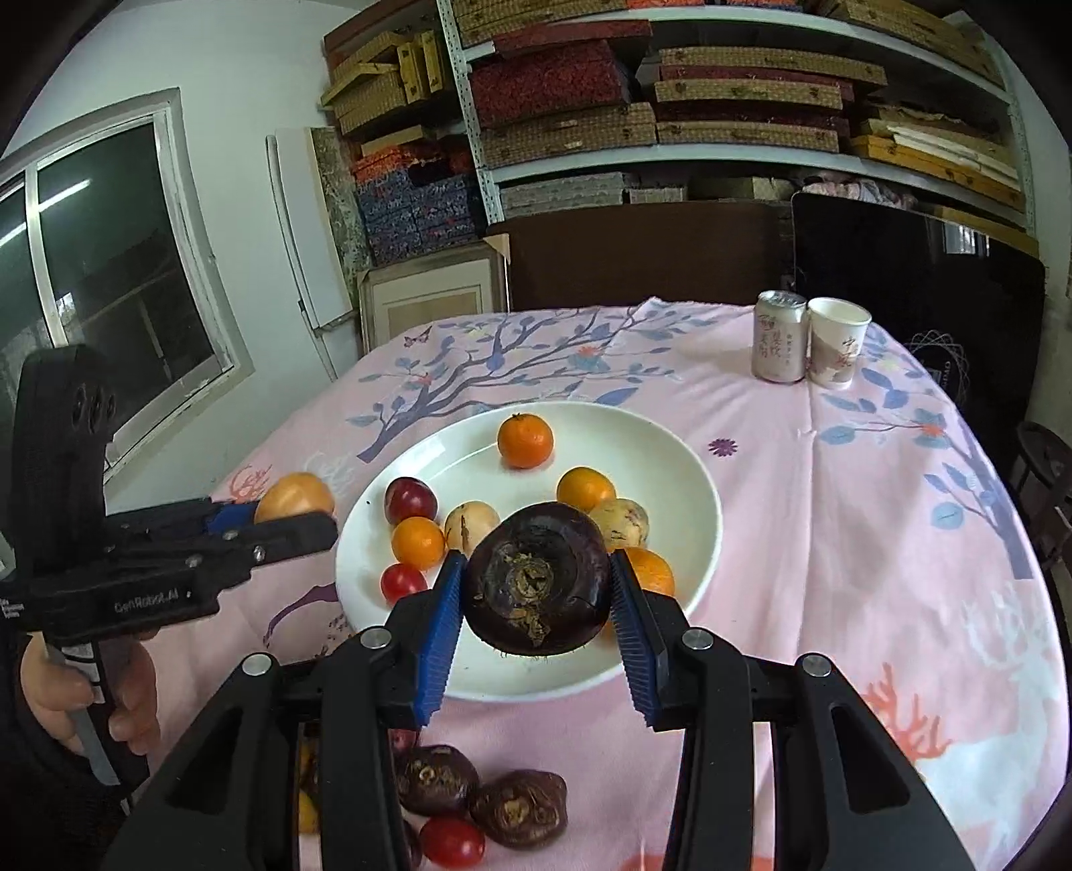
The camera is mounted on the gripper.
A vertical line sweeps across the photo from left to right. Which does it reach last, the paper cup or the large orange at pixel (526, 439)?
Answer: The paper cup.
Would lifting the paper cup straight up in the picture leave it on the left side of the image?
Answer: No.
